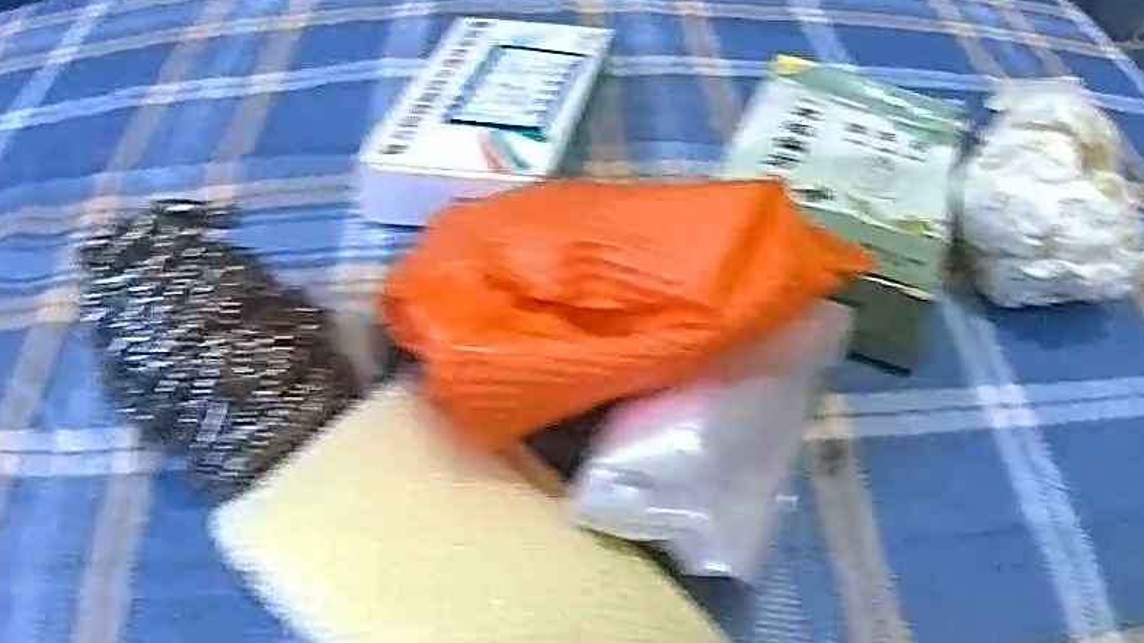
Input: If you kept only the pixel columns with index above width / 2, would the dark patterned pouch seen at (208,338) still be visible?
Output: No
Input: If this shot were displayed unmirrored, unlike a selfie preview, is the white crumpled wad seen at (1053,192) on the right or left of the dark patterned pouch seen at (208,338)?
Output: Right
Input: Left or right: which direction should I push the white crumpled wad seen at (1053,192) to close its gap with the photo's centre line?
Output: Left
